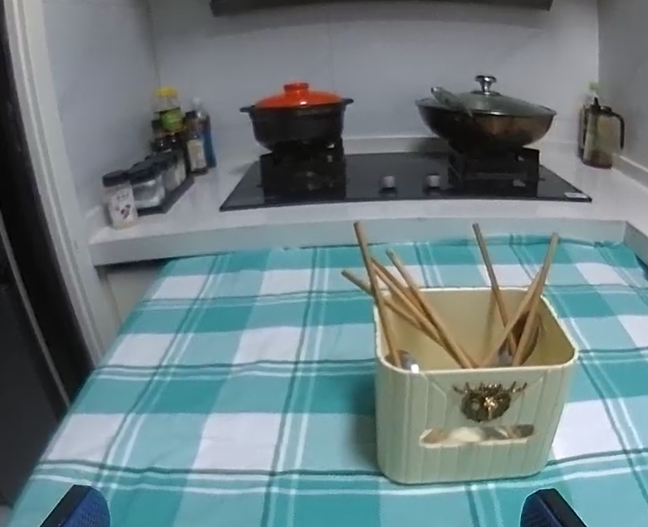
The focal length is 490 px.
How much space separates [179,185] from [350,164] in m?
0.411

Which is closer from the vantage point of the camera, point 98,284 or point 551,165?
point 98,284

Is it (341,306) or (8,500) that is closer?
(341,306)

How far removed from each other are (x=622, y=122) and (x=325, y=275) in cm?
96.1

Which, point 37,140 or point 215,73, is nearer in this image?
point 37,140

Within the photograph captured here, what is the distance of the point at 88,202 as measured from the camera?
0.882 metres

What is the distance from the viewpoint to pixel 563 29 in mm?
1183

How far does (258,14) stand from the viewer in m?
1.222

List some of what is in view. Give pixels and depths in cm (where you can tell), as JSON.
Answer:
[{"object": "cream utensil holder", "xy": [474, 404], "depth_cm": 34.6}, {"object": "metal spoon", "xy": [408, 362]}]

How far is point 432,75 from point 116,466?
122.4 centimetres

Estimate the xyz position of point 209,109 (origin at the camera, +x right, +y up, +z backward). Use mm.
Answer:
(-317, 445, -1333)

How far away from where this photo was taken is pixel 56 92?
2.509 feet

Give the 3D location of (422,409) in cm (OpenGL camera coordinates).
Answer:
(7.4, -10.7, -35.1)

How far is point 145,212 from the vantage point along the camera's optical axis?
986mm

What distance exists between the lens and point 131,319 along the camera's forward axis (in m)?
0.701

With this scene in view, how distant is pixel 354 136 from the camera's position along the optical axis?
1.358 meters

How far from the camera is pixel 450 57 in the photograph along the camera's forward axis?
49.21 inches

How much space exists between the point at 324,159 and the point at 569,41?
82.4 cm
